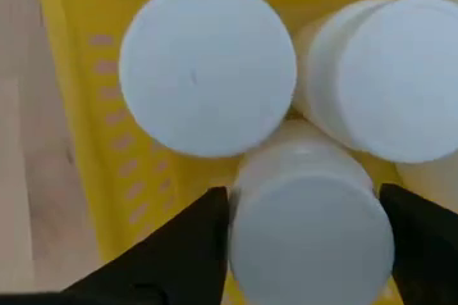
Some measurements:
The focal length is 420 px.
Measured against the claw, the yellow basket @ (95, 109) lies left.
